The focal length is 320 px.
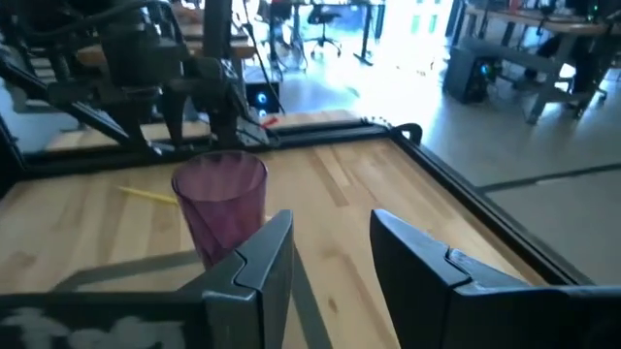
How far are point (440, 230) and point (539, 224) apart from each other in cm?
165.4

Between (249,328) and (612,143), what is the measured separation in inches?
139.24

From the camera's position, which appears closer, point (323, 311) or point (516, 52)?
point (323, 311)

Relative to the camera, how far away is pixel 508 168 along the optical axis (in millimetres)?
2189

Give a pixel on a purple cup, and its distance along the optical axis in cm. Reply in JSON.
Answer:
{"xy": [221, 202], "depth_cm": 27.2}

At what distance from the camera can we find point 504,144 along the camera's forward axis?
2476mm

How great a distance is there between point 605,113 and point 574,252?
2.418 meters

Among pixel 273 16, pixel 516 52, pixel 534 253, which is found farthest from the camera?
pixel 273 16

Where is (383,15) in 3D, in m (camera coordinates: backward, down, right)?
(-4.566, -2.281, 1.090)

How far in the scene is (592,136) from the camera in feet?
8.717

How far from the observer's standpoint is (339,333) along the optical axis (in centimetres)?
33.7

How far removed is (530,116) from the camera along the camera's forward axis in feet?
9.252

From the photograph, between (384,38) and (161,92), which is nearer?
(161,92)

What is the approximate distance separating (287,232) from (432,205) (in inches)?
19.24

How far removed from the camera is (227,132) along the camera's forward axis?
608mm

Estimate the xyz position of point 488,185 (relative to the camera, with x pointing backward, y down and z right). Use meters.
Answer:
(-2.012, 0.084, 1.154)

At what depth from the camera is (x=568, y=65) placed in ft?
9.240

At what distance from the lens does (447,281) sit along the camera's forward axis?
6.2cm
